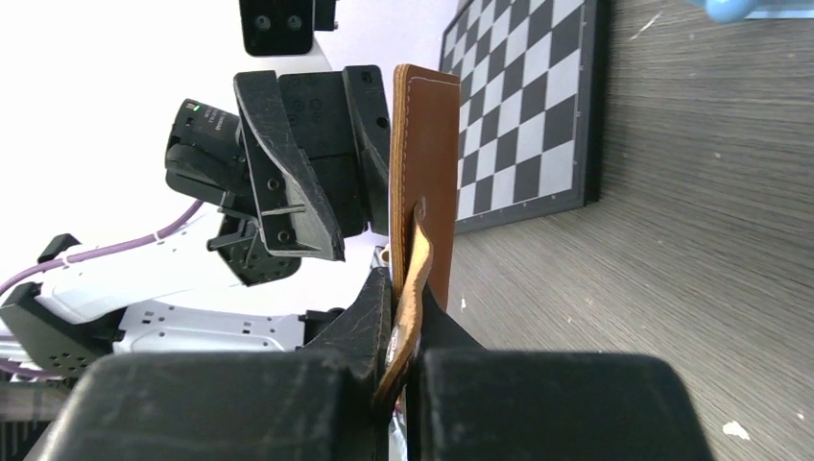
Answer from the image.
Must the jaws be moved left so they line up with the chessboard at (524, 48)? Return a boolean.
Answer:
false
